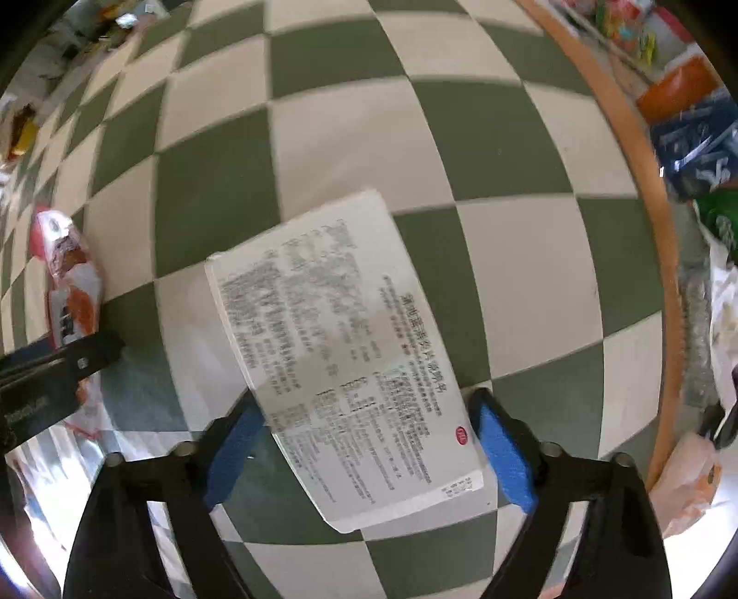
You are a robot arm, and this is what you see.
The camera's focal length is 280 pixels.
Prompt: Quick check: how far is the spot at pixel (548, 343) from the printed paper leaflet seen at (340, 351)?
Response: 0.108 meters

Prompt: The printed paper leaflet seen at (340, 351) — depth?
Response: 0.116 meters

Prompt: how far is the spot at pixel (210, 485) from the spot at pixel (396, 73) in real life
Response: 0.215 meters

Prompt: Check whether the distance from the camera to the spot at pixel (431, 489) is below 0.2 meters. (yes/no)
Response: yes

